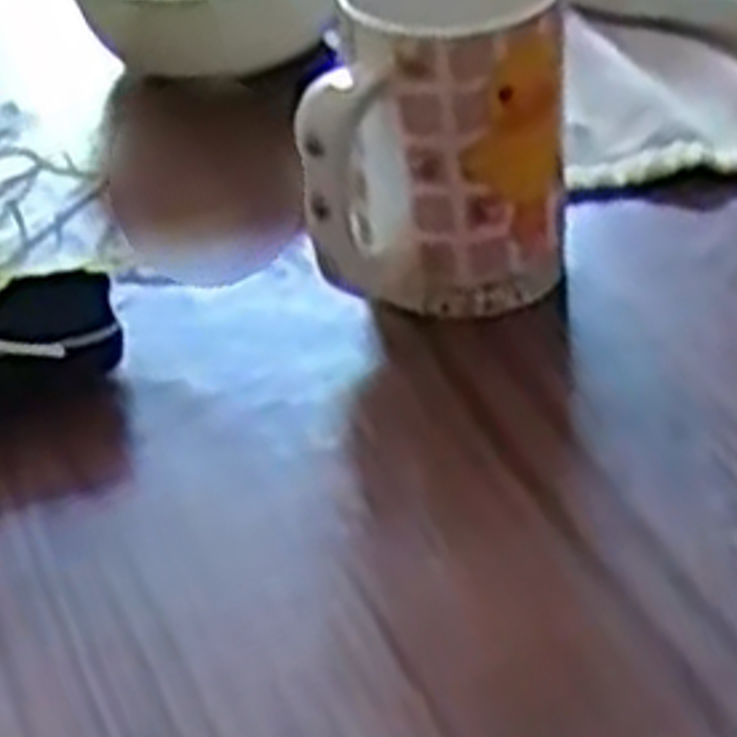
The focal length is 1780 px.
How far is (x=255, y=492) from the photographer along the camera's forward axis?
1.986 feet

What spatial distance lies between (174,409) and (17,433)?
57 millimetres

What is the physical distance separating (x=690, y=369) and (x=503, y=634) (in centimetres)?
13.9

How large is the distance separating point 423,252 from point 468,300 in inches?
1.08

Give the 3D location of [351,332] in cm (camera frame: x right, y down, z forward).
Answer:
(-0.6, -1.3, 66.9)

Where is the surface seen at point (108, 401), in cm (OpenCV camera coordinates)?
(-9.5, 1.2, 65.2)

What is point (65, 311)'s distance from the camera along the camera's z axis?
0.664 meters

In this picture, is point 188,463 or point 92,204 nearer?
point 188,463

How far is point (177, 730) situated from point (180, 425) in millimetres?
158

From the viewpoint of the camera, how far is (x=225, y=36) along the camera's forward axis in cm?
84.0

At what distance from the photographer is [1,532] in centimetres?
60.2

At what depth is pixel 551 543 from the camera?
0.579 m

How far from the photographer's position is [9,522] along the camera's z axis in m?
0.606

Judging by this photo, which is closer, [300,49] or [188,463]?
[188,463]

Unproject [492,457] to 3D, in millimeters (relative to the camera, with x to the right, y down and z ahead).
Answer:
(43, 31, 617)

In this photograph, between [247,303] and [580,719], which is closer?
[580,719]

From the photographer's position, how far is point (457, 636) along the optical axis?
1.780ft

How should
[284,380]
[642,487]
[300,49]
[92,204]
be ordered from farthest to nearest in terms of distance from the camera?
[300,49] → [92,204] → [284,380] → [642,487]

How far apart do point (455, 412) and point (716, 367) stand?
9.4 cm

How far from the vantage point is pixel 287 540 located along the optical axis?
58.9cm

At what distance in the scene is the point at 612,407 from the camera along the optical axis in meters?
0.620

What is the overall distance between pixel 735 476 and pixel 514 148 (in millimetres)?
149

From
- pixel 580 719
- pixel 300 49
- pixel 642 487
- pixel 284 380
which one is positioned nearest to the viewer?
pixel 580 719
